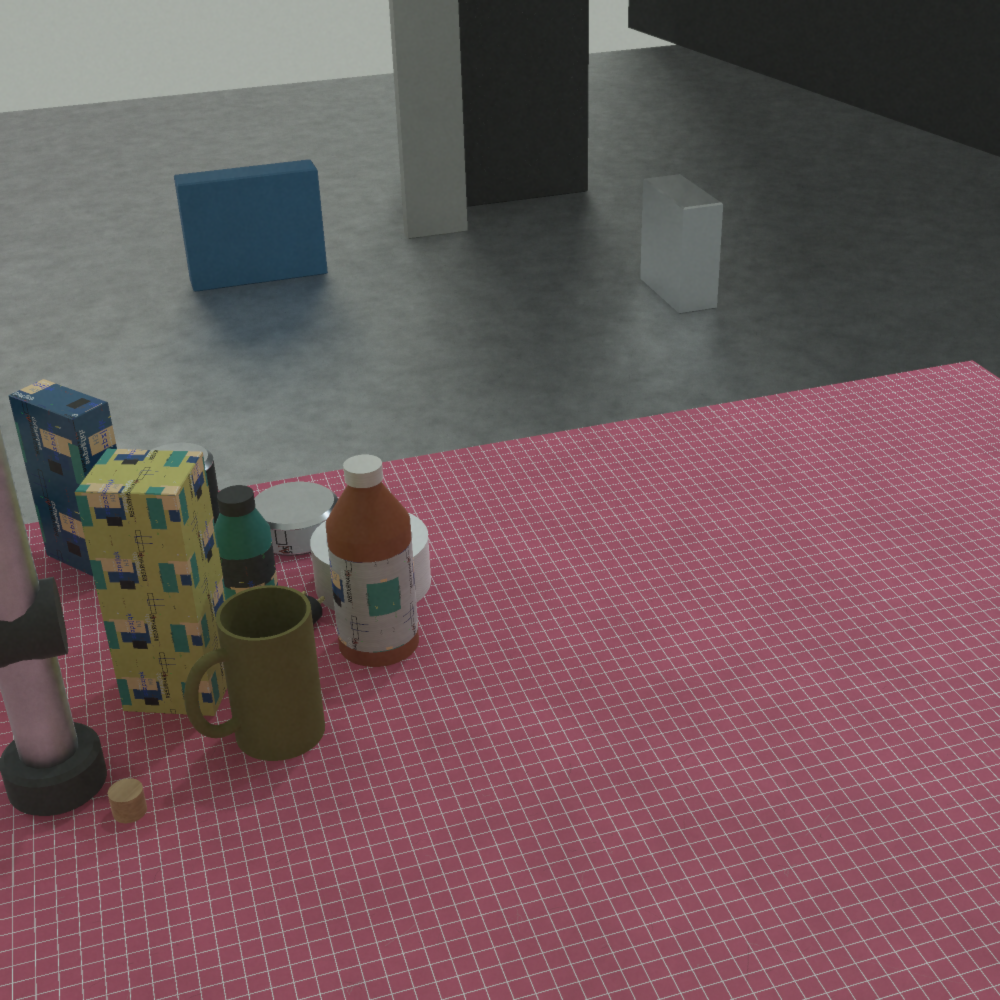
* **depth order the point at 733,72 vs the box @ 61,459 - farther:** The point at 733,72.
* **farther one between the point at 769,61 and the point at 449,674:** The point at 769,61.
* **farther item, the point at 142,565 vs the can @ 294,514:** The can @ 294,514.
* **the point at 397,612 distance from lens:** 107.3 centimetres.
* **nearest pick (the point at 758,213, the point at 397,658):** The point at 397,658.
